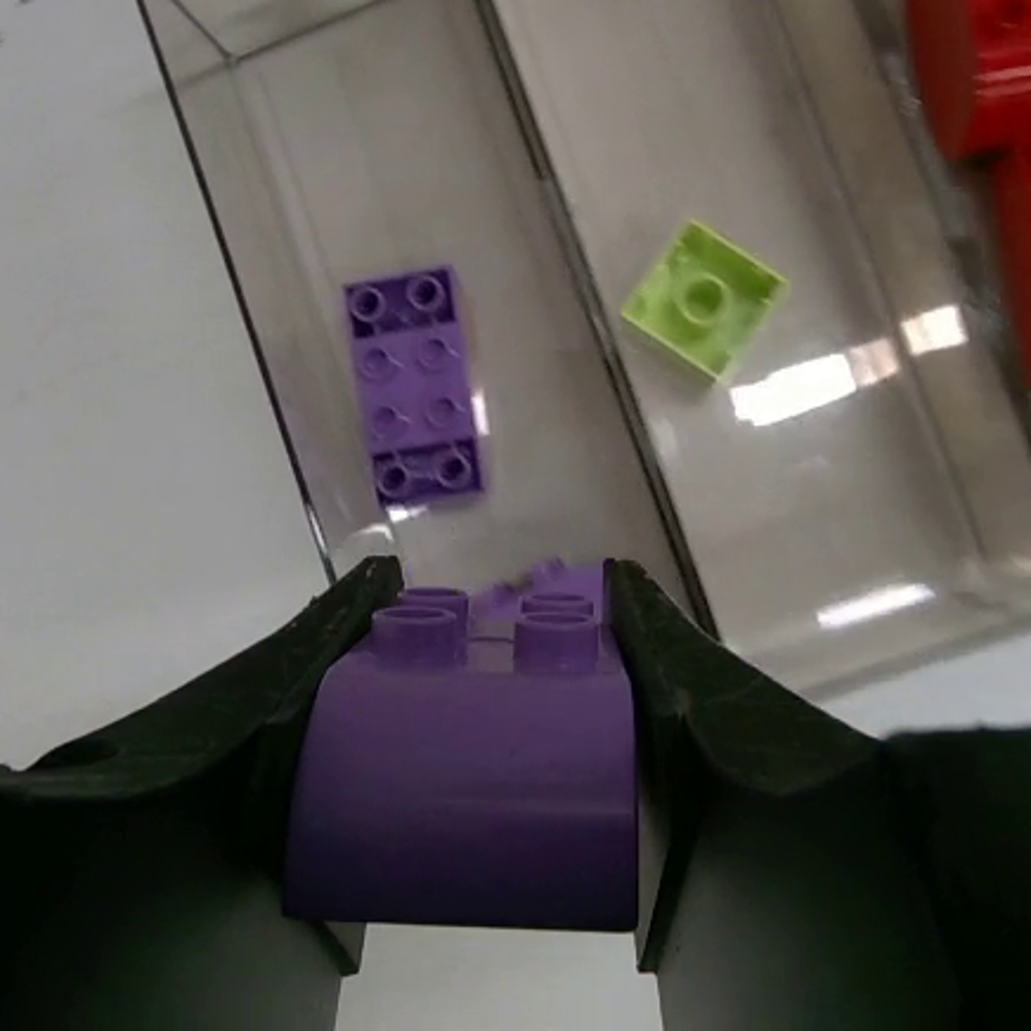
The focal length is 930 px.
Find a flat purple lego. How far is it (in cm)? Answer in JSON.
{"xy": [410, 381], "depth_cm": 24.8}
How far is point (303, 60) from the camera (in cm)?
27.8
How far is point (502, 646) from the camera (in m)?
0.109
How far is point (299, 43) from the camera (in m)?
0.278
